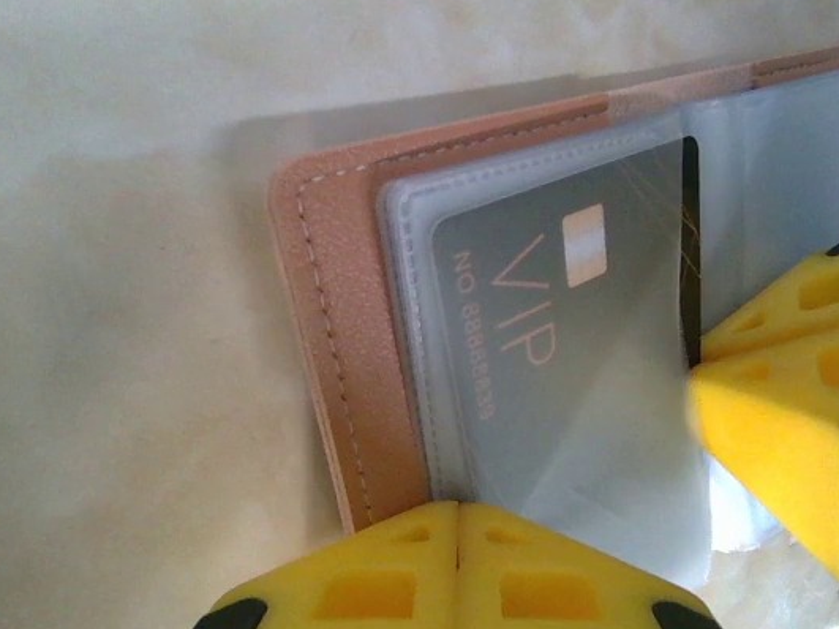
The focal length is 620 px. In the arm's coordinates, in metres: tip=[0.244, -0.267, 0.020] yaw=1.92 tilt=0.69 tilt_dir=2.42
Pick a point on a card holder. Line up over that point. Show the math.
Card holder: at (335, 321)
Where the gripper would land: (432, 517)
Offset right in the image ≈ -0.019 m
Offset up in the image ≈ 0.035 m
Image right, in the arm's axes = (cos(yaw), sin(yaw)) = (cos(1.92), sin(1.92)) = (-0.342, 0.940)
Image up, in the arm's axes = (-sin(yaw), cos(yaw)) = (-0.940, -0.342)
Move = offset right · image right + offset up · image up = -0.019 · (-0.342, 0.940) + 0.035 · (-0.940, -0.342) = (-0.026, -0.030) m
New position = tip + move = (0.244, -0.267) + (-0.026, -0.030) = (0.218, -0.297) m
Length of the move = √((-0.026)² + (-0.030)²) = 0.040 m
Lined up to begin with (within 0.02 m)? 0.040 ≥ 0.02, so no
